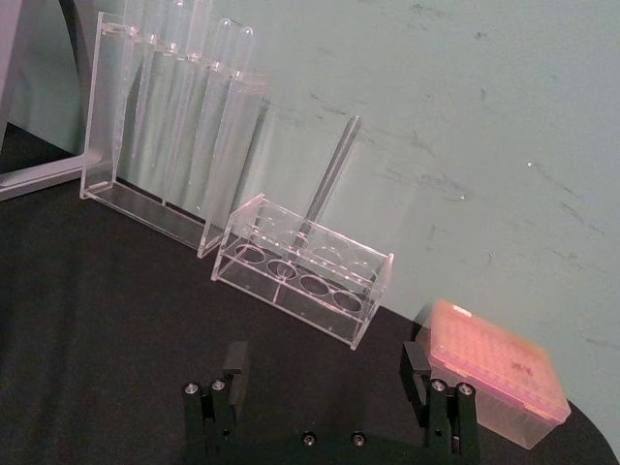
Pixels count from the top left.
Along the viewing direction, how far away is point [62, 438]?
About 8.3 in.
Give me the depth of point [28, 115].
About 19.3 in.
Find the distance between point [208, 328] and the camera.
About 12.6 in.
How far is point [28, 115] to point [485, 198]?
About 22.0 in.
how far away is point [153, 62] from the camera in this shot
About 15.6 in.
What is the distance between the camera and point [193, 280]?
About 14.2 in.
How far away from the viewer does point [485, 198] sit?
About 14.2 in.
